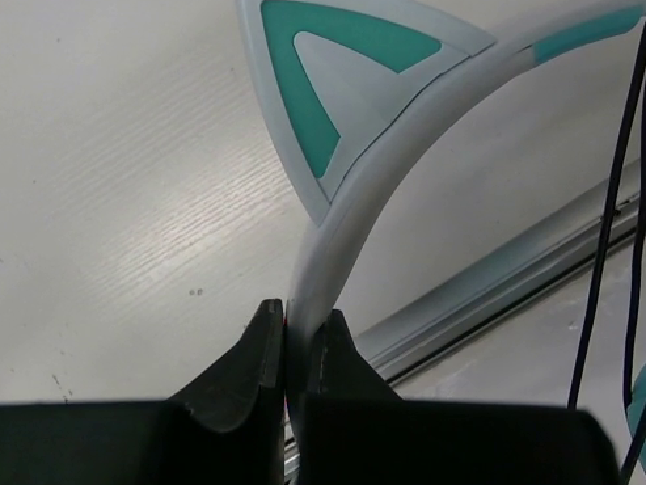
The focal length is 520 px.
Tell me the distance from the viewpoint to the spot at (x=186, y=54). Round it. 32 cm
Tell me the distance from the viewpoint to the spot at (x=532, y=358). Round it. 33 cm
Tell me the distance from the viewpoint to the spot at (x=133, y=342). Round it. 34 cm
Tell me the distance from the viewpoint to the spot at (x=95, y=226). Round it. 33 cm
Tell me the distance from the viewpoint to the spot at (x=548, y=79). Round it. 32 cm
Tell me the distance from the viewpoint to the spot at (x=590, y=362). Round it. 33 cm
